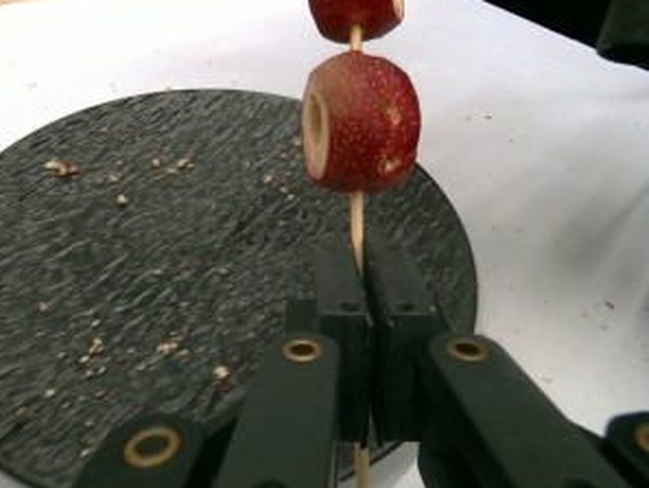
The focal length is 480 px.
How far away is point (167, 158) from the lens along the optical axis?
23.0cm

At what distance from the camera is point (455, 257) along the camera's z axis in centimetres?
19.8

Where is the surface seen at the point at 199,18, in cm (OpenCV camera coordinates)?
(-9.8, -17.6, 36.8)

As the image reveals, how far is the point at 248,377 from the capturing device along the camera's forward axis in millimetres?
160

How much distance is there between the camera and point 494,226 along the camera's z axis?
24.7 centimetres

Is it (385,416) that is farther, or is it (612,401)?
(612,401)

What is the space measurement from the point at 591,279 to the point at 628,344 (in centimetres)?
3.6

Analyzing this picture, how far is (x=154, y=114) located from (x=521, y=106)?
24.8cm

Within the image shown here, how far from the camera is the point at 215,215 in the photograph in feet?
0.70

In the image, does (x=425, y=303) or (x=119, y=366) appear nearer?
(x=425, y=303)

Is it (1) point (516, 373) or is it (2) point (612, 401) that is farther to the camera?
(2) point (612, 401)

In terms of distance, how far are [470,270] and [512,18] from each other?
1.189 ft

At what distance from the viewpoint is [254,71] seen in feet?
1.06

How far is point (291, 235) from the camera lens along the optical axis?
21.1cm

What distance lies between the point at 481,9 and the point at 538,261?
325 millimetres

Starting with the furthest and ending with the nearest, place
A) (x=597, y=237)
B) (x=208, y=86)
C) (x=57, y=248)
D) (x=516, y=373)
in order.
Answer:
(x=208, y=86), (x=597, y=237), (x=57, y=248), (x=516, y=373)

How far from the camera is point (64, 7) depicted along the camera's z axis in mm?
352

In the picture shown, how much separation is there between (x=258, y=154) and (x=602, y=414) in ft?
0.61

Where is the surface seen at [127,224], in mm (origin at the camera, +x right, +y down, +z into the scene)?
(-85, -8, 201)

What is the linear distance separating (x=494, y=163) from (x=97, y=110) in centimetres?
22.3

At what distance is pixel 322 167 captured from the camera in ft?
0.30

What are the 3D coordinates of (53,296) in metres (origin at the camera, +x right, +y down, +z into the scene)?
(-0.099, 0.019, 0.168)

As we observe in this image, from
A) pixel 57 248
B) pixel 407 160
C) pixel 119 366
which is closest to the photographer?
pixel 407 160
